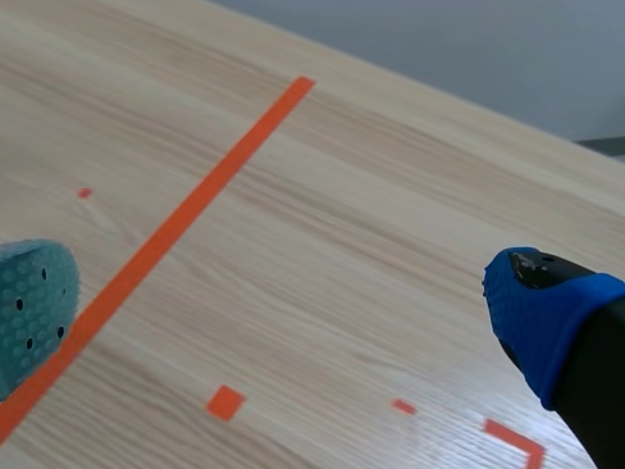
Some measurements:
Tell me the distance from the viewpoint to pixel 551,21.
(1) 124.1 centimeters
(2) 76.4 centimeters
1

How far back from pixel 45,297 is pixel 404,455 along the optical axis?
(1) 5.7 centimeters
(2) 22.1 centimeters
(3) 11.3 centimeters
2

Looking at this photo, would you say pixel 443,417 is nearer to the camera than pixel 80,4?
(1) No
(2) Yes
2

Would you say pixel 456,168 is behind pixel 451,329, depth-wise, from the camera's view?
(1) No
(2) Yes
2

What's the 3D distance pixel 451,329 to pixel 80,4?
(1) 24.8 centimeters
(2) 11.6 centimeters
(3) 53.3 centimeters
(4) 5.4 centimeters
3

